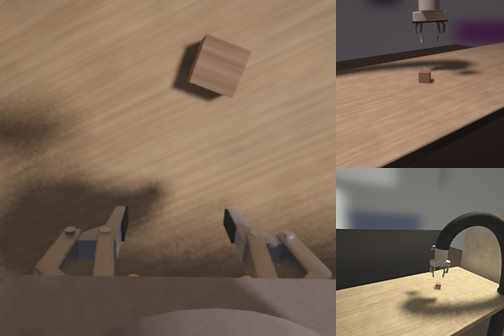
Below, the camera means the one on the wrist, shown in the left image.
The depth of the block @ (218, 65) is 20.8 centimetres.
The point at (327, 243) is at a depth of 29.3 centimetres.
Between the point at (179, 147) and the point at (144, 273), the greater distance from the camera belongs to the point at (144, 273).
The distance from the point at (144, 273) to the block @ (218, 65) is 22.1 centimetres.
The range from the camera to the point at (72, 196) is 27.8 centimetres.
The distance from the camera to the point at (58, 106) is 25.1 centimetres.
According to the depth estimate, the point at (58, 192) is 27.6 centimetres from the camera.
